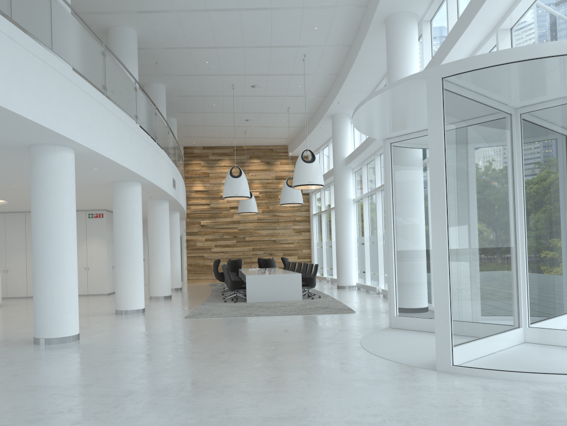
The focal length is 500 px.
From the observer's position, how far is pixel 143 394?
4572 millimetres

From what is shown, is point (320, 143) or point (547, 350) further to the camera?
point (320, 143)

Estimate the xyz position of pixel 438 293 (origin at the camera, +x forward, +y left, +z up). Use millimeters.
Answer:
(5142, -1623, -842)

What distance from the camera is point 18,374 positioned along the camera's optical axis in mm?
5544

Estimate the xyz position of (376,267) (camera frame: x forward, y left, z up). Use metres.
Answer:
(15.91, -2.98, -1.75)

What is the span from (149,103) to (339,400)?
9.87m

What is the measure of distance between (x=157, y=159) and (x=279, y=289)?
461 cm

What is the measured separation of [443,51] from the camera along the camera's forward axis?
8.11 m

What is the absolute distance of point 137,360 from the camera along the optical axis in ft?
20.2

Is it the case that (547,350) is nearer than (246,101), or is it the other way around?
(547,350)

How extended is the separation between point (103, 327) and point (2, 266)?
35.0 ft

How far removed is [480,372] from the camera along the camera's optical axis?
4.82 meters

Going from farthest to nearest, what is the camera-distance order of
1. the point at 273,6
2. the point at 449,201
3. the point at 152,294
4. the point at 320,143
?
the point at 320,143 → the point at 152,294 → the point at 273,6 → the point at 449,201

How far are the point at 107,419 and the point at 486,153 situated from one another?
13.8 feet

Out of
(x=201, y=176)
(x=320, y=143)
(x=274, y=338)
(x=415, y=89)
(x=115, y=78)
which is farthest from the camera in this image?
(x=201, y=176)

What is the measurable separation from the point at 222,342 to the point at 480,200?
420cm

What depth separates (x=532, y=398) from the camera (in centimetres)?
408

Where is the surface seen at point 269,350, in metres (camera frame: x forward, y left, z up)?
(6.50, 0.18, -1.83)

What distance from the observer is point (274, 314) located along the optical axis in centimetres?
1037

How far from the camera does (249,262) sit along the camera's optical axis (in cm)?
2435

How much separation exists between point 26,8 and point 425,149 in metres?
5.89

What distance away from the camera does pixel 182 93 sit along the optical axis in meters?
16.7
